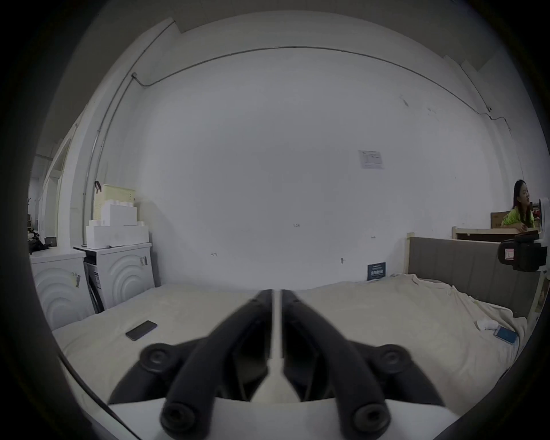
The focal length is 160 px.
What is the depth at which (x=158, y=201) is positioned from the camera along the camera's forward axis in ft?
4.175

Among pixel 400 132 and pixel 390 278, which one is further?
pixel 400 132

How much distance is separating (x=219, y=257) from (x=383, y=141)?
1.752 metres

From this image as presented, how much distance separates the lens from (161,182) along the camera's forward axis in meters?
1.276

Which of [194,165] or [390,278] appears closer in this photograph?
[390,278]

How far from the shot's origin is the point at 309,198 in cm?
118.3

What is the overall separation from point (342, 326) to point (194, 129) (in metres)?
1.838

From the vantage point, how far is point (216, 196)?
4.034 feet

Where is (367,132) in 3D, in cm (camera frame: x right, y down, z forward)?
(82.0, -78.5, 116.9)

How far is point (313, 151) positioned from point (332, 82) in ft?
2.998

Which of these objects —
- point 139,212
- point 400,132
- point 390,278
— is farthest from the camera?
point 139,212

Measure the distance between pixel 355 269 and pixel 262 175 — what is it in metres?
1.032

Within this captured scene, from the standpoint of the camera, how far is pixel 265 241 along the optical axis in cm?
119.1

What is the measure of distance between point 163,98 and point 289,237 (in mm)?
2243

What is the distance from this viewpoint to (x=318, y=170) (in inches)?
46.68

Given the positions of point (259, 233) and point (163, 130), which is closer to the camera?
point (259, 233)

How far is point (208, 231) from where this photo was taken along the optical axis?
48.21 inches

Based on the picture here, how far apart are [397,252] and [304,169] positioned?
105.1 cm

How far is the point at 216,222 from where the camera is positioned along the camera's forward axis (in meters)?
1.222

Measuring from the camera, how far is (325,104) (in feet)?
3.933

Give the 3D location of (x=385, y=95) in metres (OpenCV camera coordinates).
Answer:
(1.222, -1.390, 1.167)

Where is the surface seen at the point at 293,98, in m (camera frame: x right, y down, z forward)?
(0.163, -1.128, 1.218)

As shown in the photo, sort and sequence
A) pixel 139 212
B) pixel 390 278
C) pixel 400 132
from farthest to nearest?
pixel 139 212 → pixel 400 132 → pixel 390 278
